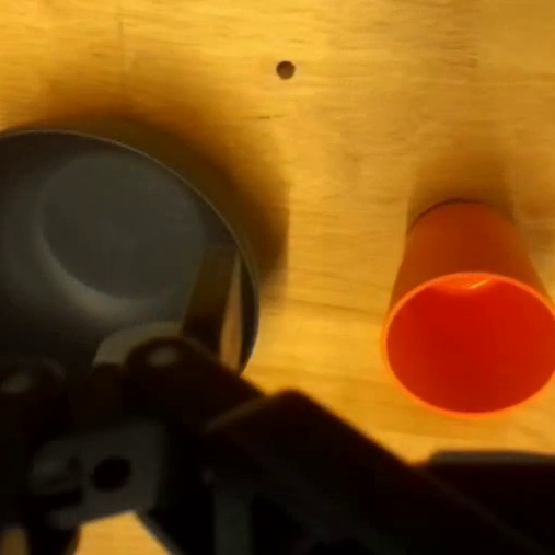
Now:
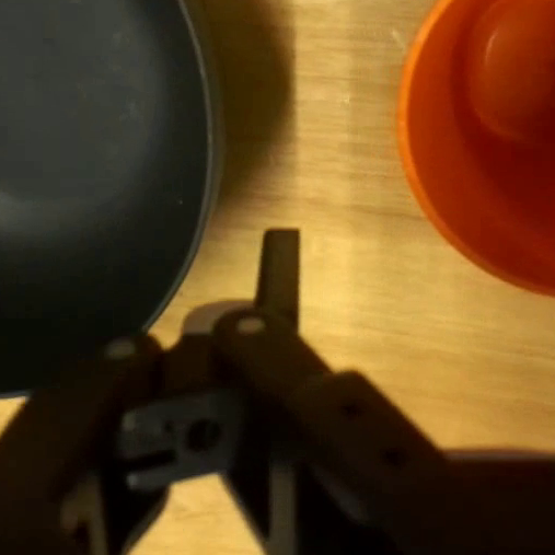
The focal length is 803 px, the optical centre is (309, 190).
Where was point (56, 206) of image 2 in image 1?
[132, 299]
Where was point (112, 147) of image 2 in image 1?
[170, 268]
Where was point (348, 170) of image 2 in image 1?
[319, 284]
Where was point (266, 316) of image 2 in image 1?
on the gripper
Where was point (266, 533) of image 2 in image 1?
on the gripper
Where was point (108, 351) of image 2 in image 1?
on the gripper
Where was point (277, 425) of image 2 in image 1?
on the gripper
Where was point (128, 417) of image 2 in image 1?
on the gripper
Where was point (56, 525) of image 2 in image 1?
on the gripper
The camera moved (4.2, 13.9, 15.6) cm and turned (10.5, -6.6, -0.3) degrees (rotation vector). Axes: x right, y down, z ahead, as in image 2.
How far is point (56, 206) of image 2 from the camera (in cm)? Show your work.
Match in image 1: (132, 299)
Lens distortion: small
Corrected for the turn = (132, 299) rotated by (-10.5, 6.6, 0.3) degrees = (221, 450)
Parallax in y = 450 - 206 = 244 px
Pixels from centre = 450 - 190 = 260 px
Depth = (focal length * move down - pixels from centre * move ahead) / parallax = (803 * 13.9 - 260 * 15.6) / 244 = (11161.7 - 4056) / 244 = 7105.7 / 244 = 29.1 cm
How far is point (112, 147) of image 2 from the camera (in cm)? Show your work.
Match in image 1: (170, 268)
Lens distortion: small
Corrected for the turn = (170, 268) rotated by (-10.5, 6.6, 0.3) degrees = (260, 419)
Parallax in y = 419 - 147 = 272 px
Pixels from centre = 419 - 190 = 229 px
Depth = (focal length * move down - pixels from centre * move ahead) / parallax = (803 * 13.9 - 229 * 15.6) / 272 = (11161.7 - 3572.4) / 272 = 7589.3 / 272 = 27.9 cm
